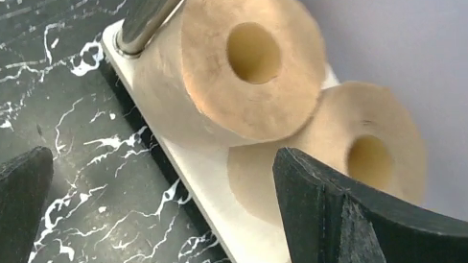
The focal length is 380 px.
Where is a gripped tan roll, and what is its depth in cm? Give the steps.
Location: (228, 75)
Opposite edges: (171, 19), (299, 126)
Size in pixels = √((299 - 171)² + (126 - 19)²) = 167 px
Physical size ≈ 10.7 cm
Depth = focal length × physical size / size in pixels = 380 × 10.7 / 167 = 24.3 cm
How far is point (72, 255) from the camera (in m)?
0.34
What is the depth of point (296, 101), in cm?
24.8
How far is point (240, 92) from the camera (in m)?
0.23
